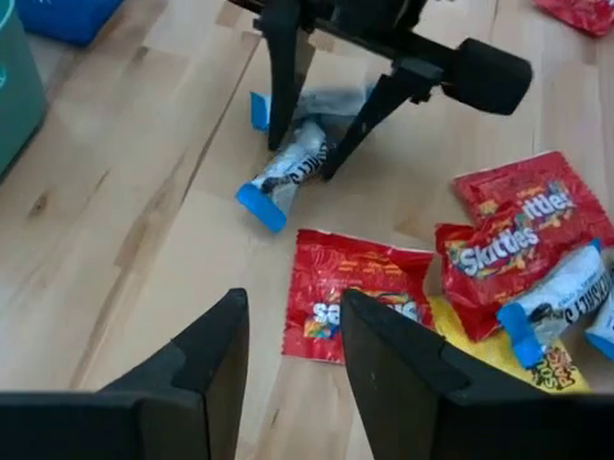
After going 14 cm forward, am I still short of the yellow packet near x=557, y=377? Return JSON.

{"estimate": false}

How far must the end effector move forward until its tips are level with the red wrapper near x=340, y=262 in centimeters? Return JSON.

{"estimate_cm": 11.6}

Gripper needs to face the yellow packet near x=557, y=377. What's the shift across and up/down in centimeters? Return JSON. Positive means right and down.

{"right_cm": 14.2, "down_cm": 8.5}

